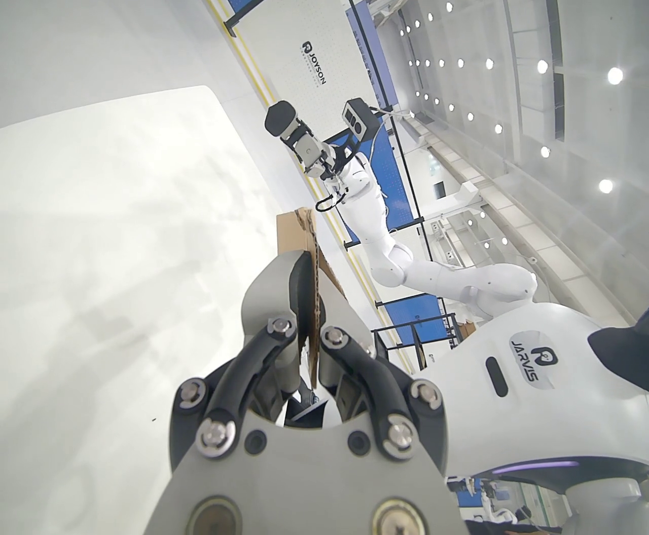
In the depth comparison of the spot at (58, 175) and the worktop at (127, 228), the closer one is the spot at (58, 175).
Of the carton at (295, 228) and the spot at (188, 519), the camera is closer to the spot at (188, 519).
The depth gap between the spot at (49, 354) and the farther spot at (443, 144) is five hundred thirty-eight centimetres.
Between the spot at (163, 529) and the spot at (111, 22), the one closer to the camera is the spot at (163, 529).
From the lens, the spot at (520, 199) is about four hundred thirty-three centimetres away.
